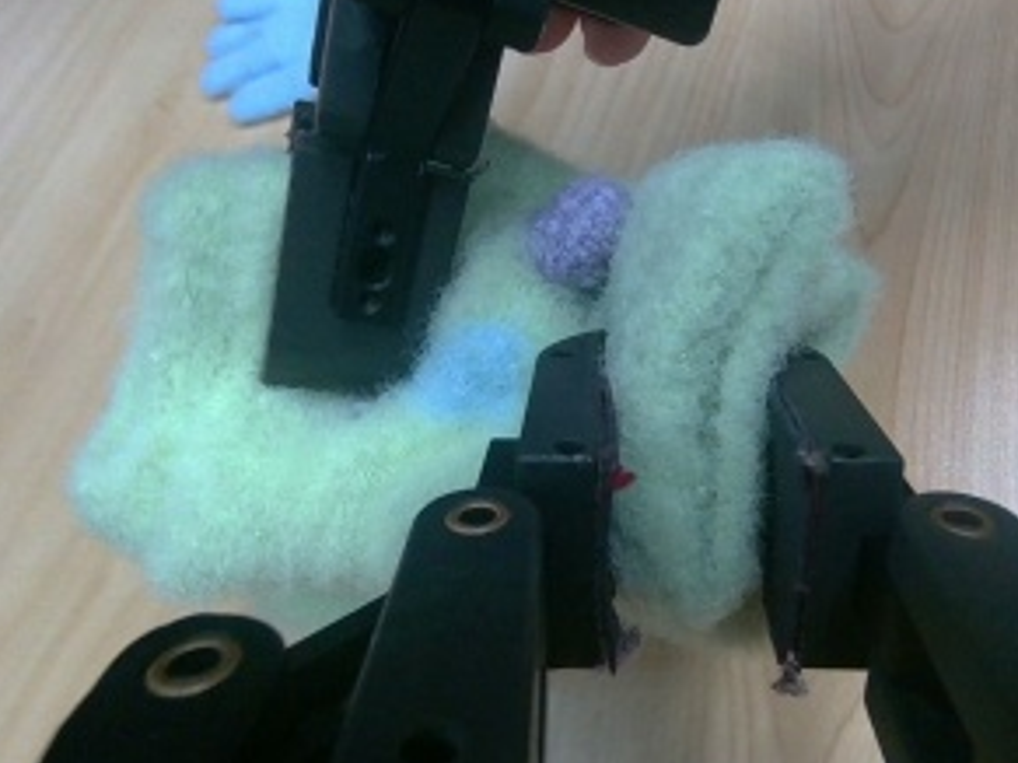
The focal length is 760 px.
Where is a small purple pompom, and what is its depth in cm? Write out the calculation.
Location: (575, 225)
Edge pixels: (560, 280), (592, 180)
Size in the image = sqrt((592 - 560)^2 + (280 - 180)^2) = 105 px
Real size ≈ 1.4 cm
Distance from the camera = focal length * real size / size in the image = 760 * 1.4 / 105 = 10.1 cm
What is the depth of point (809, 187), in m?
0.088
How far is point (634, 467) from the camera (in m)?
0.090
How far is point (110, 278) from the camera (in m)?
0.273
